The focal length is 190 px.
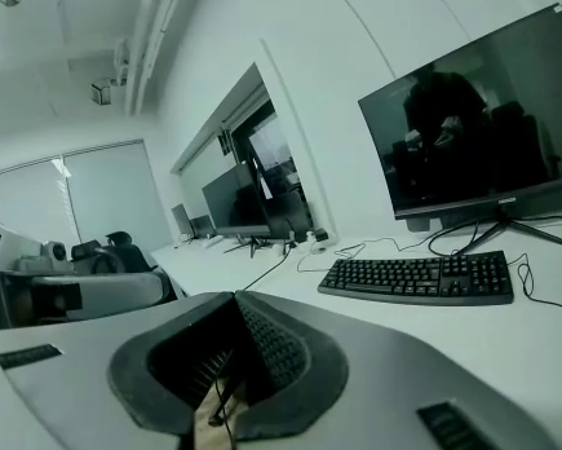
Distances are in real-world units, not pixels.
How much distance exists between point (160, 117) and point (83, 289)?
9.960 feet

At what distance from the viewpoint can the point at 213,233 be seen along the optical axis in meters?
1.862

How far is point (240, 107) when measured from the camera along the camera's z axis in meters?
1.351

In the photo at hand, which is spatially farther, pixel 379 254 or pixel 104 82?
pixel 104 82

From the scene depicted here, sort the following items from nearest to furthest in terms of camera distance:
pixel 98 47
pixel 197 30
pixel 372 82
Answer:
1. pixel 372 82
2. pixel 197 30
3. pixel 98 47

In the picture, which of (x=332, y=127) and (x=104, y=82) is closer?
(x=332, y=127)

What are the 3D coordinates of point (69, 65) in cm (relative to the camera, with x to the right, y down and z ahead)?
(-293.6, -227.3, 117.8)

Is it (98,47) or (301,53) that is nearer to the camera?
(301,53)

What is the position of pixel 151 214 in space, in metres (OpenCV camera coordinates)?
(-1.799, -0.117, 2.361)

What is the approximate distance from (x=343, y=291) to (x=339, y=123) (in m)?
0.671

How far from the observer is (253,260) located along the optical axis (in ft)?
3.184

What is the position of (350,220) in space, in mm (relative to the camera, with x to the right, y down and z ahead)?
(327, -17, 930)

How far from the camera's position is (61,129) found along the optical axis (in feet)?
4.624

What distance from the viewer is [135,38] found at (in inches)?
38.70

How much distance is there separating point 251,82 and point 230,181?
0.723m

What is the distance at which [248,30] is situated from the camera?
0.826 meters

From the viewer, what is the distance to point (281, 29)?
0.726m

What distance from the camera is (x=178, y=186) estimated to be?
2.621m

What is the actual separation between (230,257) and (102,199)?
7.340ft

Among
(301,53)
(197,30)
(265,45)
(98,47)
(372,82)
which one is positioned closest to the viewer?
(372,82)

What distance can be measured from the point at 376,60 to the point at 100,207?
3.060m

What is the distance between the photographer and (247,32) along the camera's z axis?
840mm

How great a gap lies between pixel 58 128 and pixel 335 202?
3.462 meters
